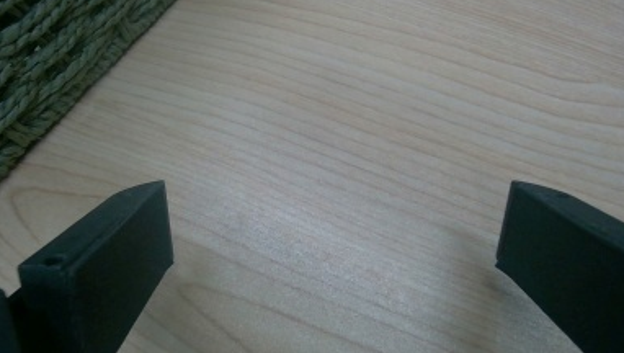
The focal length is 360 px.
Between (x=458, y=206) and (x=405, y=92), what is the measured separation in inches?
1.89

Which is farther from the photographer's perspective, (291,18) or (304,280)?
(291,18)

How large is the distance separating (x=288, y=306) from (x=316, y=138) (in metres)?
0.057

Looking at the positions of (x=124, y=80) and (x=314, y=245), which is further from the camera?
(x=124, y=80)

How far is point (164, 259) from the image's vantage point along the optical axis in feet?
0.270

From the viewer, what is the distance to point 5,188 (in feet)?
0.380

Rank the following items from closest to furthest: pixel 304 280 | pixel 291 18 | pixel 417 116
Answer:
1. pixel 304 280
2. pixel 417 116
3. pixel 291 18

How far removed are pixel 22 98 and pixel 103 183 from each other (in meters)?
0.036

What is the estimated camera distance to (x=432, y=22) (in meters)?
0.153

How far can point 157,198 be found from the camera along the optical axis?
0.079m

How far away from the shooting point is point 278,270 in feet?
0.349

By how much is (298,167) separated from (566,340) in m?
0.091

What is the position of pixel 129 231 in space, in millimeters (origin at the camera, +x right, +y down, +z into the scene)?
(-35, 11, 68)

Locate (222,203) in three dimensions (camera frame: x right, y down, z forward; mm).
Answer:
(-29, 9, 115)

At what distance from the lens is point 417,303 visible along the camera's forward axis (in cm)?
10.3

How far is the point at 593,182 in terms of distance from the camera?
121 millimetres

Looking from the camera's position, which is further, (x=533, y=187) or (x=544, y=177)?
(x=544, y=177)

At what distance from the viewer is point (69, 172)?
0.119m

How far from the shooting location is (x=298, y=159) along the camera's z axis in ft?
0.403

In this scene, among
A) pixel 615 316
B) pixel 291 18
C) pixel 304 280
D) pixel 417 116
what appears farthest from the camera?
pixel 291 18

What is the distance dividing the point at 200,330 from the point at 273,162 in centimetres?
5.6

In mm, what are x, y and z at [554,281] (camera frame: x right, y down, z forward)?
(49, 22, 74)

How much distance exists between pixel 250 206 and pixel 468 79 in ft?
0.318
